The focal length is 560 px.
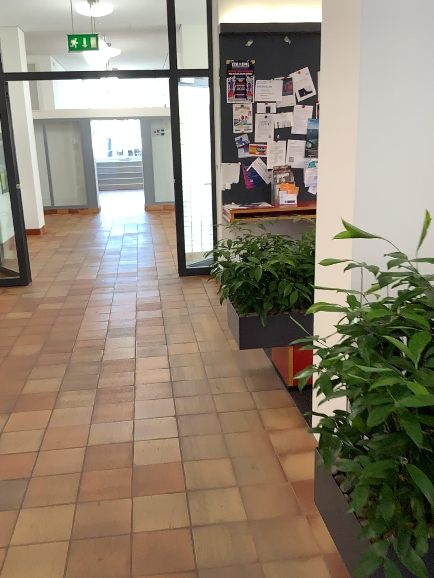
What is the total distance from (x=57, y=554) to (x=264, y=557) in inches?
32.6

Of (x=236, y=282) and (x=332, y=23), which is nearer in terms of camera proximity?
(x=332, y=23)

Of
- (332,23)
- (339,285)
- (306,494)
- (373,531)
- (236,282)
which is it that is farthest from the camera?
(236,282)

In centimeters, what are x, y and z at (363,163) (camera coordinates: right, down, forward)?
(59, -51, 226)

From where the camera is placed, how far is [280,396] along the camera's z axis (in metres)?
3.50

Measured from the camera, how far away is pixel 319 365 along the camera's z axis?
6.00ft

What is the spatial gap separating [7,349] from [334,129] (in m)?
3.19

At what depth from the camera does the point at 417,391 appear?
4.48 ft

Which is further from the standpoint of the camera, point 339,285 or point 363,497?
point 339,285

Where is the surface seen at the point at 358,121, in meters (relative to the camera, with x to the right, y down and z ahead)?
(0.57, -0.67, 2.24)

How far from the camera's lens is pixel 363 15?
2.16 metres

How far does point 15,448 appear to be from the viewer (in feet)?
9.85

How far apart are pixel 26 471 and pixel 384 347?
2.00m

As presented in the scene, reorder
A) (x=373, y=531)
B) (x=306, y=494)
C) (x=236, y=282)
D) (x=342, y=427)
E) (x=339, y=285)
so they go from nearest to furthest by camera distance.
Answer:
(x=373, y=531) → (x=342, y=427) → (x=339, y=285) → (x=306, y=494) → (x=236, y=282)

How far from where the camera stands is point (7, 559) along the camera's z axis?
86.7 inches

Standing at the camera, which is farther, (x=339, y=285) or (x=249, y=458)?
(x=249, y=458)

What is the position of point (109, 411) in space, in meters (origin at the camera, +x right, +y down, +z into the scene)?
(-0.66, 0.75, 3.39)

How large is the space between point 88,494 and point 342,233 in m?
1.76

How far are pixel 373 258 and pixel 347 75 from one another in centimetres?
82

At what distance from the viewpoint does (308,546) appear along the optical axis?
7.37ft

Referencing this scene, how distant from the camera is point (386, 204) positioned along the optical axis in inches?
91.0

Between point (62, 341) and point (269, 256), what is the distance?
2.12 m

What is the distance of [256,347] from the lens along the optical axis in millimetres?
3522
